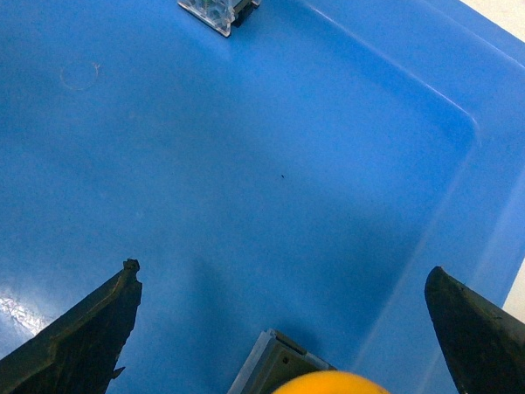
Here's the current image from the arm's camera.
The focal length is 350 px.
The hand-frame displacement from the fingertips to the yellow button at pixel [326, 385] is 0.3 inches right, 0.1 inches down and 1.2 inches back.
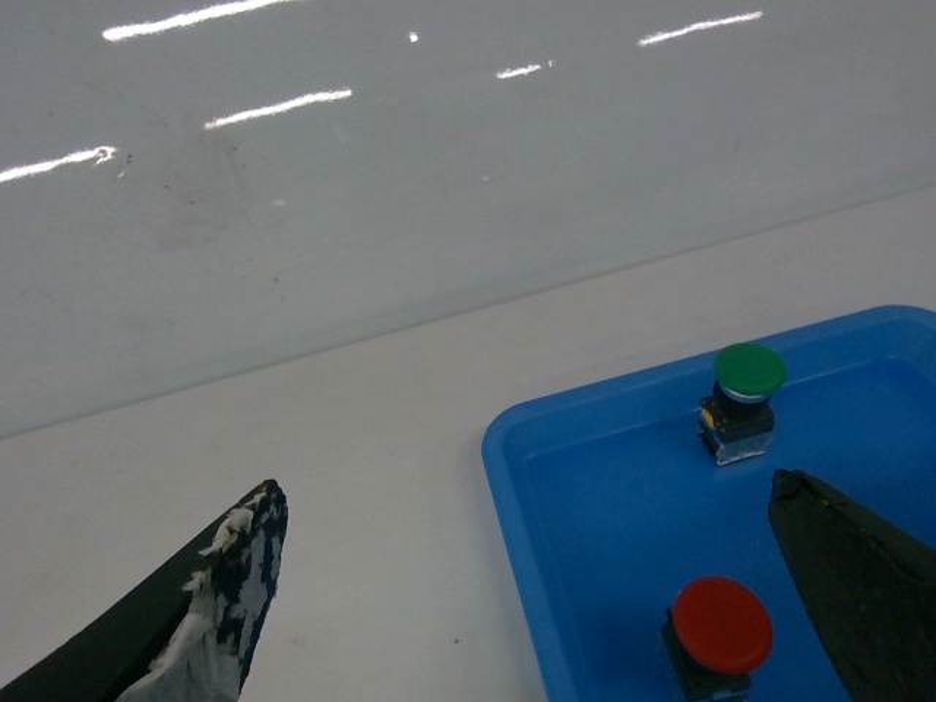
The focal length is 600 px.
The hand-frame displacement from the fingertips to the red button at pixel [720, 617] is 3.5 inches right, 5.5 inches down and 3.2 inches forward.
